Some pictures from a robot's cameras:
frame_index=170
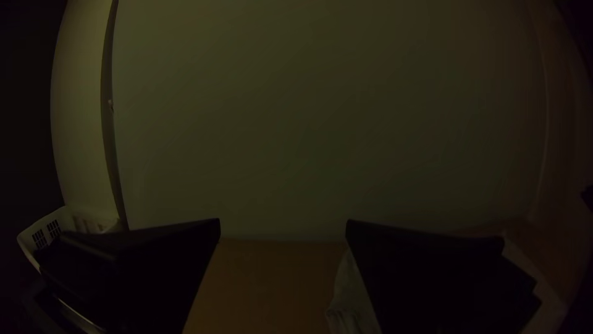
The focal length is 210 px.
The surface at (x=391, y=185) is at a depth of 51 cm.
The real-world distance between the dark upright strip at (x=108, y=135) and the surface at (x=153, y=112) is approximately 27 cm.
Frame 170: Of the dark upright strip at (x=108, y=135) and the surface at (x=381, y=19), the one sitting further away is the dark upright strip at (x=108, y=135).
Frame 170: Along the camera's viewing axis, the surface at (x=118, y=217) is 64 cm out.
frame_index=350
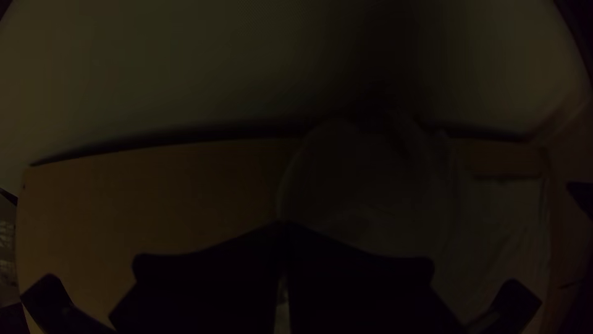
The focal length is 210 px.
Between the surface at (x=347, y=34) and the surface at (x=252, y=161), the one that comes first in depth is the surface at (x=347, y=34).
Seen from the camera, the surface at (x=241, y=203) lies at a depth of 15 cm.
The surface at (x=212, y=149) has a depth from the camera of 17 cm.
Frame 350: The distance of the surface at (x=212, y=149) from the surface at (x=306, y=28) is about 12 cm.
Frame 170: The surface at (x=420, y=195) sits 51 cm from the camera.
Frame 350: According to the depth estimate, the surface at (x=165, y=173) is 16 cm from the camera.
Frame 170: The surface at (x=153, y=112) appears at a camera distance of 50 cm.
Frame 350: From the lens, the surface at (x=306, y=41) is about 12 cm away.
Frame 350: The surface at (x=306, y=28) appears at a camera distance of 12 cm.
